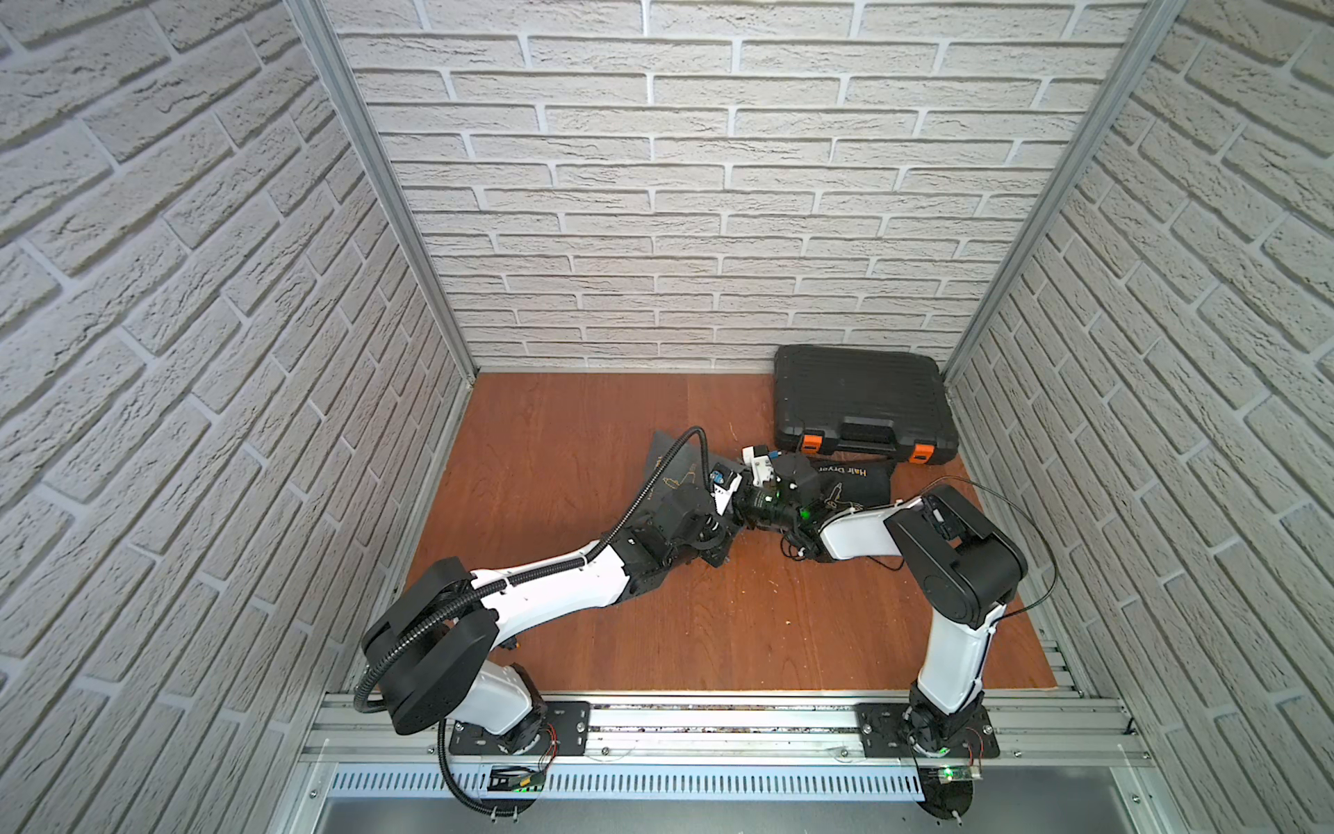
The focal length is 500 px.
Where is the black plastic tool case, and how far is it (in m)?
(902, 393), 1.125 m
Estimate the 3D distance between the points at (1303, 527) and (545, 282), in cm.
118.2
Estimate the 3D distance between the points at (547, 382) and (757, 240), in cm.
58.5
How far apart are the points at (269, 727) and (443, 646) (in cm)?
47.9
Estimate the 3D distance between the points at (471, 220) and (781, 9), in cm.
63.6
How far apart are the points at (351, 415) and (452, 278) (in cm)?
38.3
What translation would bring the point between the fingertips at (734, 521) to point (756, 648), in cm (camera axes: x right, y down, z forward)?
3.6, 21.0, -0.5
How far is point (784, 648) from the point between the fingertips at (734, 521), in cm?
22.3
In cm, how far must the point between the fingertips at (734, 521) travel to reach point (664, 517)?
23.3
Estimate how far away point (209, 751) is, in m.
0.588
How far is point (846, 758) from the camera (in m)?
0.736
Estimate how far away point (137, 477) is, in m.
0.501
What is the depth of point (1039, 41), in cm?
74.4
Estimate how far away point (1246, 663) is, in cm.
60.5
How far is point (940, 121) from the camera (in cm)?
83.3
